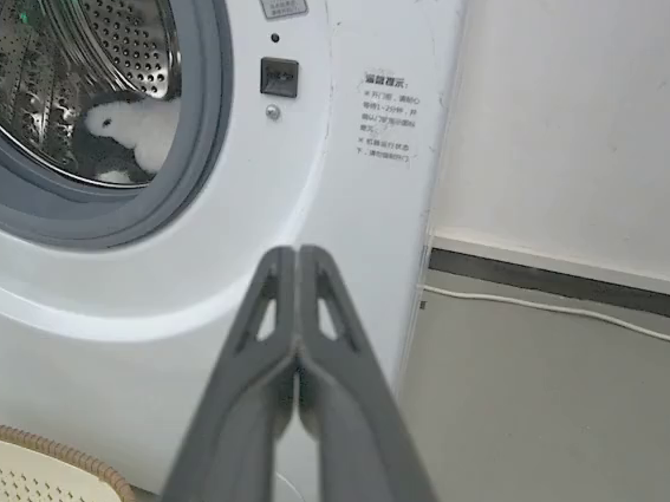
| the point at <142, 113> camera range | 61.3 cm |
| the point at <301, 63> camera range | 32.8 cm |
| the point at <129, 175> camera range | 56.1 cm |
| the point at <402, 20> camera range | 28.4 cm |
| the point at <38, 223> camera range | 45.8 cm |
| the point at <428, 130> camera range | 31.1 cm |
